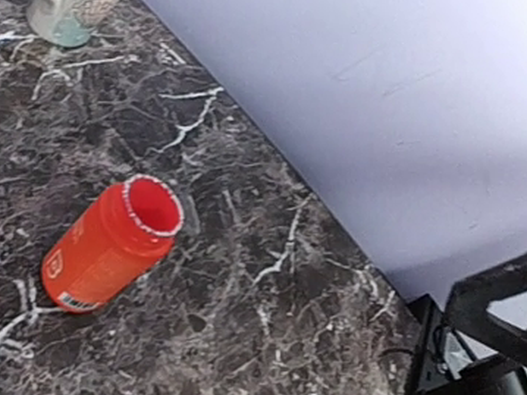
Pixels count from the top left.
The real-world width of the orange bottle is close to 5 cm.
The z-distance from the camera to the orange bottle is 27 cm.
